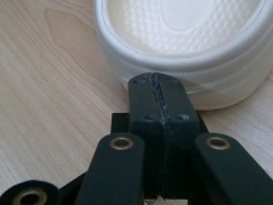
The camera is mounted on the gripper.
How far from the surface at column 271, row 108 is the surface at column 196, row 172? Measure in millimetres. Roughly 81 millimetres.
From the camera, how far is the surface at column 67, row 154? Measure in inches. Maybe 6 inches.
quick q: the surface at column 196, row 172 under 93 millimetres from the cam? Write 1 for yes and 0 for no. 1
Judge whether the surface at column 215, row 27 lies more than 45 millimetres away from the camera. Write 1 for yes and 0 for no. 1
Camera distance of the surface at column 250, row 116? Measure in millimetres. Estimated at 136 millimetres.
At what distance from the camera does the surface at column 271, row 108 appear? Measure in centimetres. About 14 centimetres from the camera.
